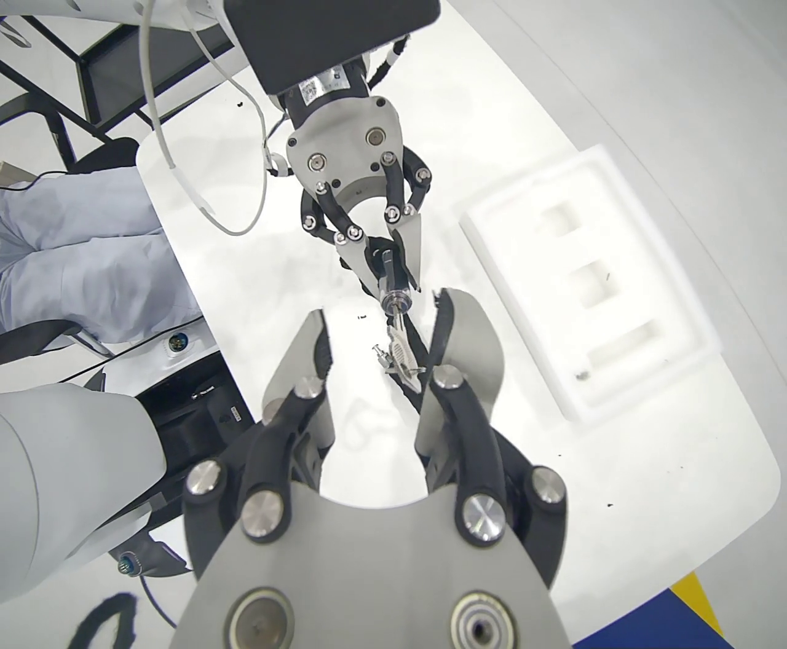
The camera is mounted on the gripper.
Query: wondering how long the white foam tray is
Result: The longest measurement of the white foam tray is around 313 millimeters.
